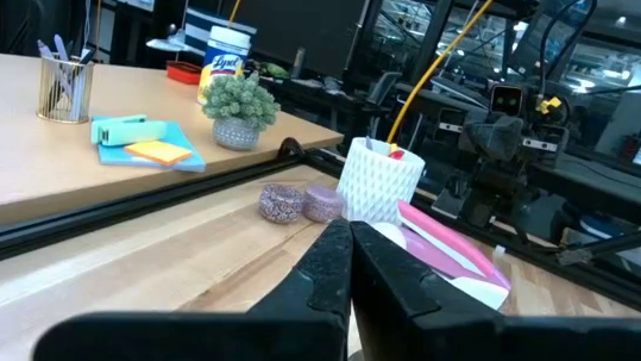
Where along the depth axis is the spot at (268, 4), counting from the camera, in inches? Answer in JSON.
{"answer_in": 144.3}
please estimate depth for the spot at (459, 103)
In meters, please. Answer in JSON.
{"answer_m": 1.141}
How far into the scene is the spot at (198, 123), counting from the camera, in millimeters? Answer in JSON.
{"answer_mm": 873}
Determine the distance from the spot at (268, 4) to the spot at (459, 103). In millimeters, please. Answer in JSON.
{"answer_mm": 3067}
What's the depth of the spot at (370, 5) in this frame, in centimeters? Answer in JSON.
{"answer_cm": 352.4}
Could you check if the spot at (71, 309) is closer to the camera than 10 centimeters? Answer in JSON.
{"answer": false}
